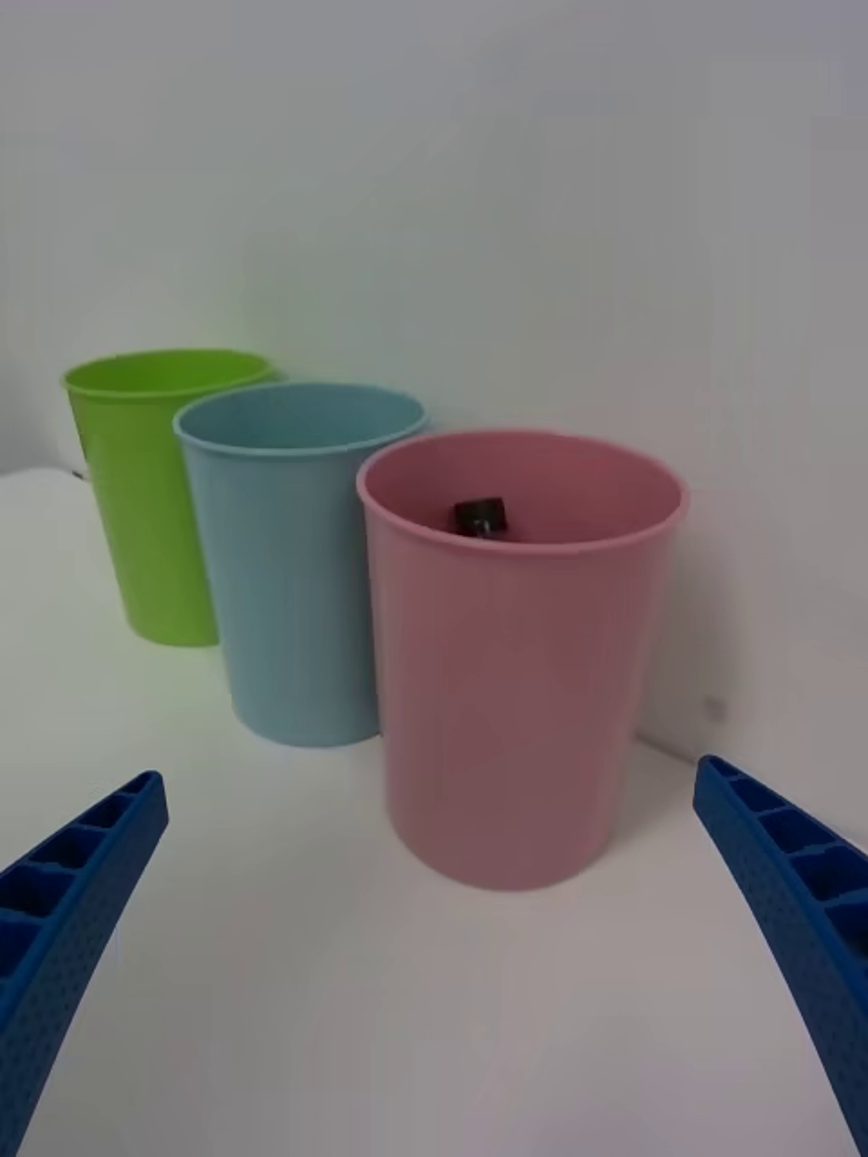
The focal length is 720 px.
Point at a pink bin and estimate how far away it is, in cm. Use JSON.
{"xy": [507, 713], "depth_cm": 34.3}
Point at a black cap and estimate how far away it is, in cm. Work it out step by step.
Location: (478, 516)
Edge pixels: (454, 522), (504, 515)
Apparent span = √((504 - 454)² + (522 - 515)²) = 50 px
Real span ≈ 3.1 cm
Distance from the camera = focal length × real span / apparent span = 720 × 3.1 / 50 = 44.6 cm
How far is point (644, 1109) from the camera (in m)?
0.31
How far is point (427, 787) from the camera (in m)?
0.39
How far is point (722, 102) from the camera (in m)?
0.34
